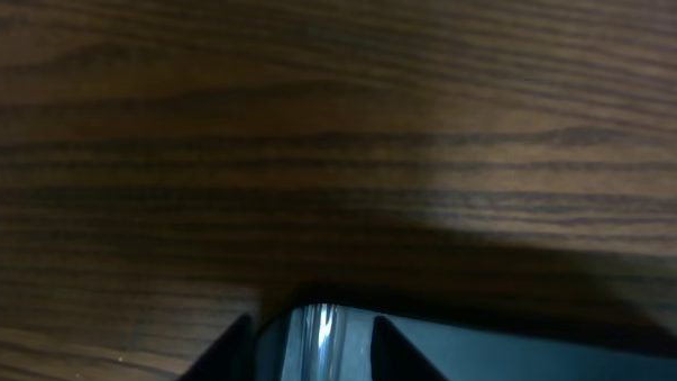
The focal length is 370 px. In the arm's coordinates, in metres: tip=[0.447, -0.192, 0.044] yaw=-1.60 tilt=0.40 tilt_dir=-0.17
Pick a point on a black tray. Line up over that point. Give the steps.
Black tray: at (542, 365)
Where the gripper would land: (310, 284)
Error right in the picture ~ 0.095 m
Error up in the picture ~ -0.032 m
Picture right, in the arm's axes = (cos(yaw), sin(yaw)) = (cos(-1.60), sin(-1.60)) = (-0.029, -1.000)
Picture up, in the arm's axes = (-sin(yaw), cos(yaw)) = (1.000, -0.029)
Move = error right * picture right + error up * picture up = 0.095 * (-0.029, -1.000) + (-0.032) * (1.000, -0.029) = (-0.035, -0.094) m
New position = tip + move = (0.447, -0.192) + (-0.035, -0.094) = (0.412, -0.286) m
Distance to move = sqrt((-0.035)**2 + (-0.094)**2) = 0.100 m
Lined up already (within 0.02 m)? 0.100 >= 0.02, so no
